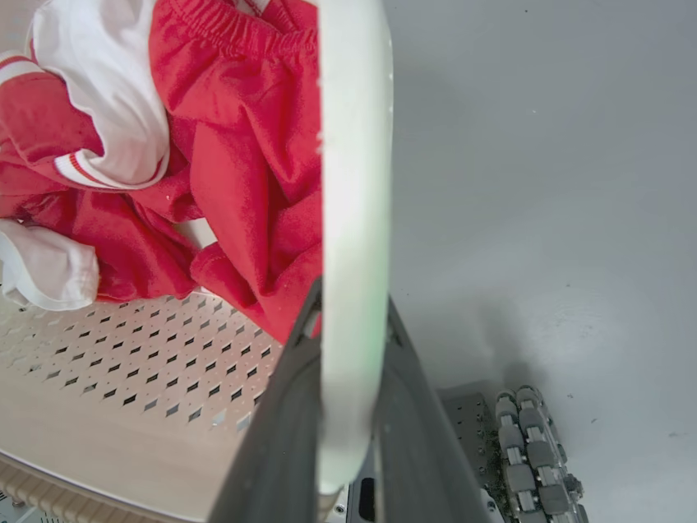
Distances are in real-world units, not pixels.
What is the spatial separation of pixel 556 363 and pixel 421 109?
0.273 metres

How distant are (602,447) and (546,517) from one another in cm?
17.4

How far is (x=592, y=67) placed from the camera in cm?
32.9

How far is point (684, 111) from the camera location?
32.1cm

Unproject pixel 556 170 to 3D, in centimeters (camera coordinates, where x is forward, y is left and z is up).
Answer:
(34.9, -17.8, 7.8)

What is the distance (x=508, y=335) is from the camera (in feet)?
1.306

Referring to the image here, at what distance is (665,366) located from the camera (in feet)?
1.215

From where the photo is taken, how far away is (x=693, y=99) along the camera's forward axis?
321 millimetres

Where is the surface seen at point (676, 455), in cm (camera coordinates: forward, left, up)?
(38.9, -32.1, -18.9)

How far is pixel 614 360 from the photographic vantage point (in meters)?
0.381

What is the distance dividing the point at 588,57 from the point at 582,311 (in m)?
0.218

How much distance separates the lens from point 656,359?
370 mm

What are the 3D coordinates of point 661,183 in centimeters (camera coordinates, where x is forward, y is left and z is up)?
(33.6, -26.0, 6.5)

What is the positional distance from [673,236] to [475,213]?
0.538 feet

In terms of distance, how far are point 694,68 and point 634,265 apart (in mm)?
165

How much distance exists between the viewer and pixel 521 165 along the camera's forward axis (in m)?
0.355

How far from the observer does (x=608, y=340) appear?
0.377 m

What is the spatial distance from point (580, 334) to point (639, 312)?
52 millimetres
